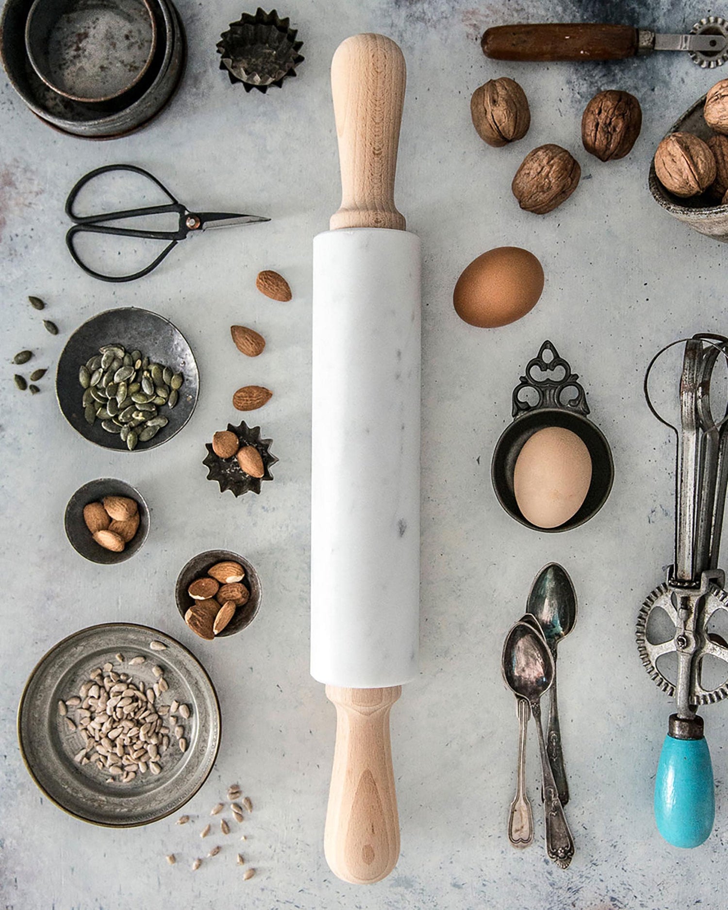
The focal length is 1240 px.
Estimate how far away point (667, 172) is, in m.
0.66
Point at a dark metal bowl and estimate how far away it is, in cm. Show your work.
Location: (132, 338)
Edge pixels: (56, 387), (192, 354)
Size in the image = √((192 − 56)² + (387 − 354)²) = 140 px
Physical size ≈ 7.9 cm
Distance = focal length × physical size ÷ size in the image = 1240 × 7.9 ÷ 140 = 70.0 cm
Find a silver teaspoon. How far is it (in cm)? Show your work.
Location: (531, 686)
Edge pixels: (520, 622), (563, 868)
Size in the image = √((563 − 520)² + (868 − 622)²) = 250 px
Physical size ≈ 14.0 cm
Distance = focal length × physical size ÷ size in the image = 1240 × 14.0 ÷ 250 = 69.4 cm
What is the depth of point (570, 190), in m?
0.69
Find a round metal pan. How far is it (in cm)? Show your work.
Location: (65, 742)
Edge pixels: (77, 632), (154, 821)
Size in the image = √((154 − 77)² + (821 − 632)²) = 204 px
Physical size ≈ 11.5 cm
Distance = focal length × physical size ÷ size in the image = 1240 × 11.5 ÷ 204 = 69.9 cm
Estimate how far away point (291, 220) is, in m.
0.71
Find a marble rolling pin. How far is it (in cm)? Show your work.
Location: (362, 461)
Edge pixels: (362, 882), (369, 35)
Size in the image = √((369 − 362)² + (882 − 35)²) = 847 px
Physical size ≈ 44.5 cm
Distance = focal length × physical size ÷ size in the image = 1240 × 44.5 ÷ 847 = 65.1 cm
